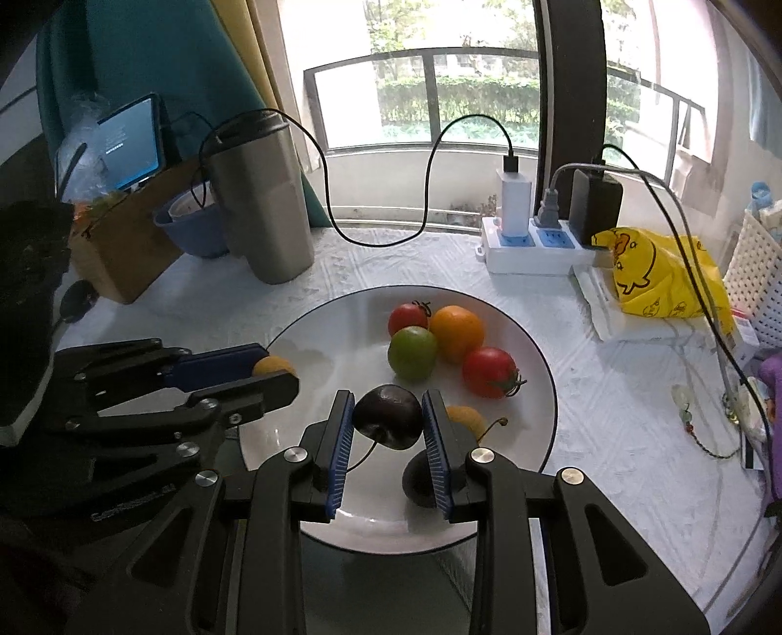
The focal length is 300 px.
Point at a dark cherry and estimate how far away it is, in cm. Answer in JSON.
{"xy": [389, 418], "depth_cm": 10.6}
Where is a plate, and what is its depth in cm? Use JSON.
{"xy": [303, 332], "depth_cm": 20.3}
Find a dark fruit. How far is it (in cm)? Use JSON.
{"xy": [418, 481], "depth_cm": 11.9}
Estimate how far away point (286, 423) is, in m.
0.167
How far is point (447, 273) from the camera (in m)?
0.273
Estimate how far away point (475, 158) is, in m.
1.468
